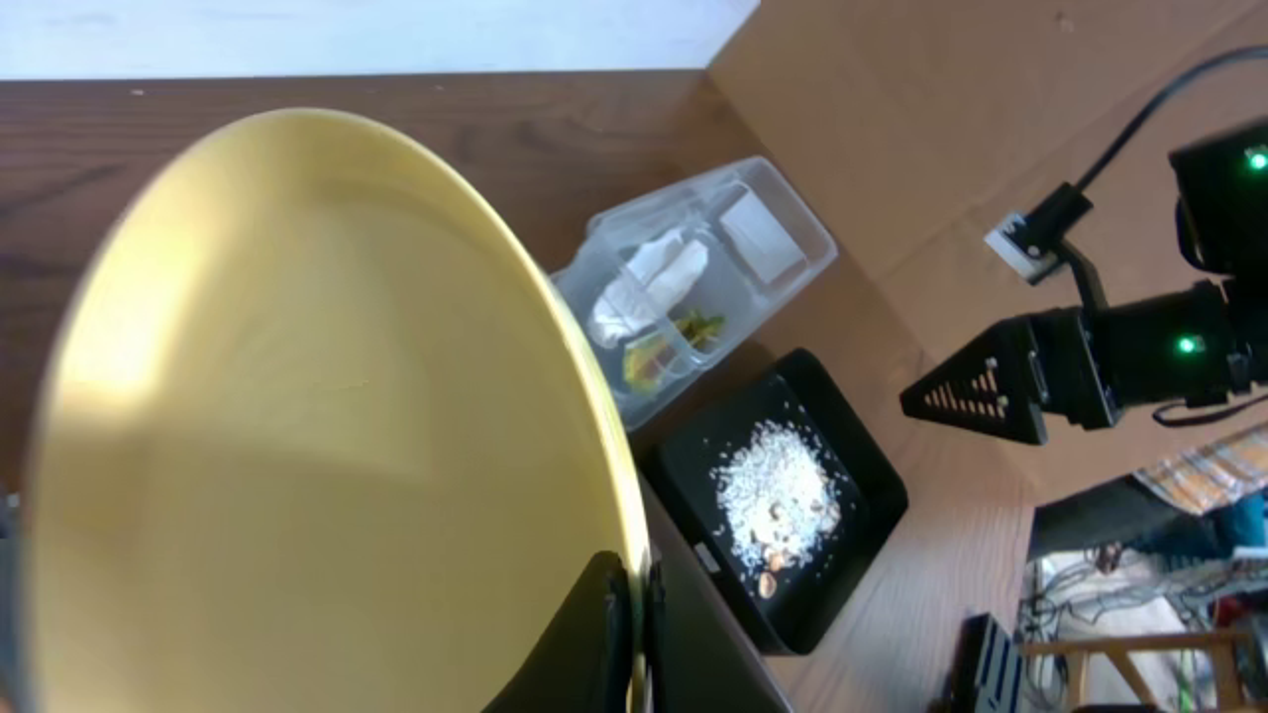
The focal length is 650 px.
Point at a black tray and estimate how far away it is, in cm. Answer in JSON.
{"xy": [795, 397], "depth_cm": 66.0}
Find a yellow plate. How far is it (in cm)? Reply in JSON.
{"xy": [331, 478], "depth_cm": 16.4}
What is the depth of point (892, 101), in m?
0.850
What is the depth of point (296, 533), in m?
0.165
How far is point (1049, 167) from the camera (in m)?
0.780
